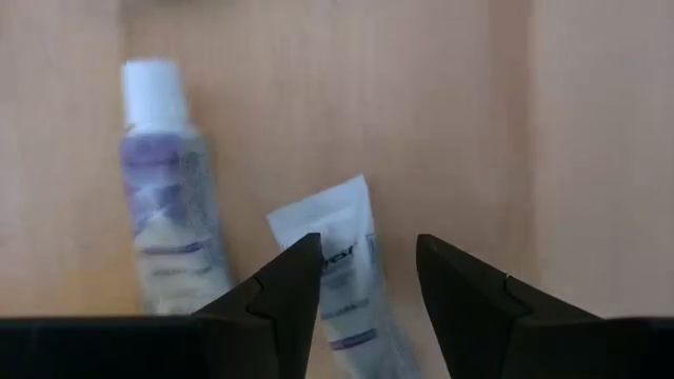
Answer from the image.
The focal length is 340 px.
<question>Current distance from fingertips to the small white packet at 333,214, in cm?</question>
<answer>approx 1.8 cm</answer>
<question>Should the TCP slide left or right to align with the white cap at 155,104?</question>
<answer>It's left for the white cap at 155,104.</answer>
